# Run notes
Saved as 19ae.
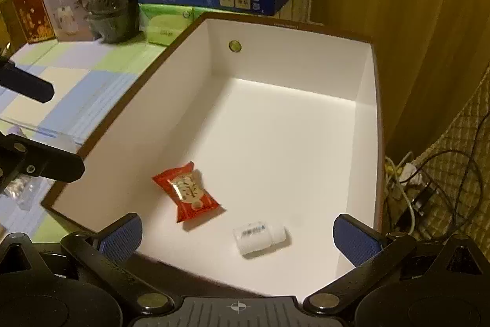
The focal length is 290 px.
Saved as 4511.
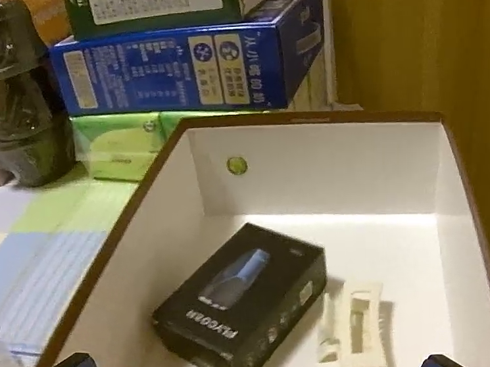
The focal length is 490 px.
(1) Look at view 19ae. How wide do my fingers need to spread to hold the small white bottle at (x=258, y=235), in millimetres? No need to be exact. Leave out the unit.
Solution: 28
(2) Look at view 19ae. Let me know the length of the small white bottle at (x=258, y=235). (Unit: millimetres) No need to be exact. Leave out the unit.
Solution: 50
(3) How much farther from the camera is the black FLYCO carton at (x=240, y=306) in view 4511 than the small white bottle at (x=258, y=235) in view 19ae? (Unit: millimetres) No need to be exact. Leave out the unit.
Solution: 89
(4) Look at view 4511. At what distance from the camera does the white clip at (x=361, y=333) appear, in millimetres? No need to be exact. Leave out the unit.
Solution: 351
